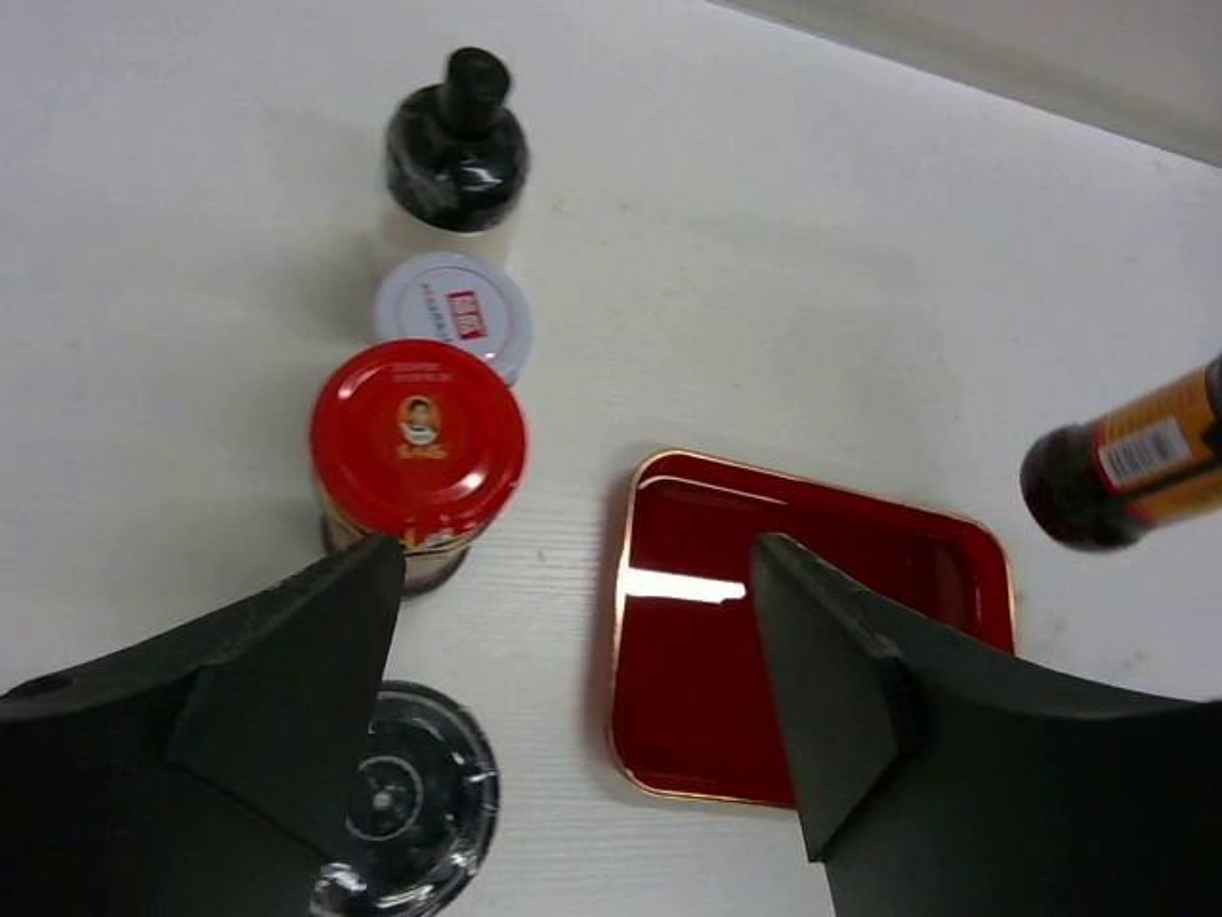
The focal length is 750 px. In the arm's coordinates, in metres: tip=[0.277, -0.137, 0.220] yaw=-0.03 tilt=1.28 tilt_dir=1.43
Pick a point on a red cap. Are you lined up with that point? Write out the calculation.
Red cap: at (417, 430)
Spot straight below the gripper: (429, 671)
Gap right in the image ≈ -0.027 m
Gap up in the image ≈ 0.054 m
Image right, in the arm's axes = (cos(yaw), sin(yaw)) = (cos(-0.03), sin(-0.03)) = (1.000, -0.030)
Image up, in the arm's axes = (-sin(yaw), cos(yaw)) = (0.030, 1.000)
Move = gap right × image right + gap up × image up = -0.027 × (1.000, -0.030) + 0.054 × (0.030, 1.000) = (-0.025, 0.055) m
Target = tip + move = (0.277, -0.137) + (-0.025, 0.055) = (0.252, -0.082) m
Distance to move = √((-0.025)² + 0.055²) = 0.060 m
Lined up (within 0.02 m)? 0.060 ≥ 0.02, so no
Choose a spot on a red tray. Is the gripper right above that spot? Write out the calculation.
Red tray: at (694, 730)
Spot straight below the gripper: (429, 671)
Gap right in the image ≈ 0.128 m
Gap up in the image ≈ -0.024 m
Image right, in the arm's axes = (cos(yaw), sin(yaw)) = (cos(-0.03), sin(-0.03)) = (1.000, -0.030)
Image up, in the arm's axes = (-sin(yaw), cos(yaw)) = (0.030, 1.000)
Move = gap right × image right + gap up × image up = 0.128 × (1.000, -0.030) + (-0.024) × (0.030, 1.000) = (0.127, -0.028) m
Target = tip + move = (0.277, -0.137) + (0.127, -0.028) = (0.404, -0.165) m
Distance to move = √(0.127² + (-0.028)²) = 0.130 m
Lined up (within 0.02 m)? 0.130 ≥ 0.02, so no
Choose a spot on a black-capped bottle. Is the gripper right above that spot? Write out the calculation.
Black-capped bottle: at (455, 144)
Spot straight below the gripper: (429, 671)
Gap right in the image ≈ -0.021 m (as if seen from straight overhead; perspective puts the point's pixel right of the landing spot)
Gap up in the image ≈ 0.182 m
Image right, in the arm's axes = (cos(yaw), sin(yaw)) = (cos(-0.03), sin(-0.03)) = (1.000, -0.030)
Image up, in the arm's axes = (-sin(yaw), cos(yaw)) = (0.030, 1.000)
Move = gap right × image right + gap up × image up = -0.021 × (1.000, -0.030) + 0.182 × (0.030, 1.000) = (-0.016, 0.183) m
Target = tip + move = (0.277, -0.137) + (-0.016, 0.183) = (0.261, 0.046) m
Distance to move = √((-0.016)² + 0.183²) = 0.184 m
Lined up (within 0.02 m)? 0.184 ≥ 0.02, so no
